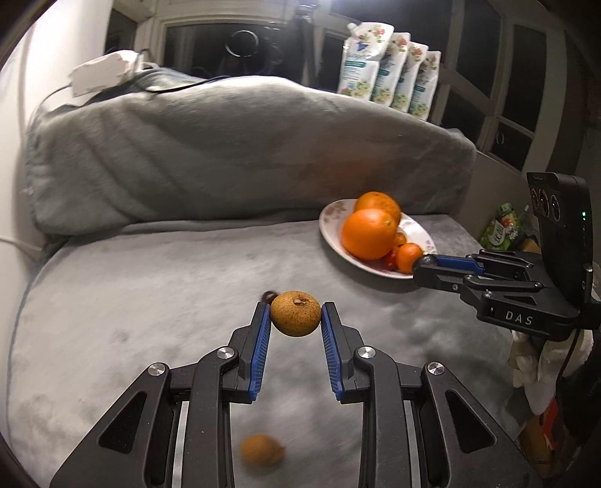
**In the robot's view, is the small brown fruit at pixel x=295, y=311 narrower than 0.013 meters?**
no

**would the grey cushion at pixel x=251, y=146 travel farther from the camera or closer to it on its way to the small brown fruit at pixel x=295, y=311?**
closer

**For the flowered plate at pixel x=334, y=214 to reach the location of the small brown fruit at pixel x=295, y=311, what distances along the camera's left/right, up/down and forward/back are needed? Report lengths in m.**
left: 0.058, down: 0.082, back: 0.232

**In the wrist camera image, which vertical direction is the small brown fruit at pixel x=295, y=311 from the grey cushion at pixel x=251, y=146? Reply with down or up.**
down

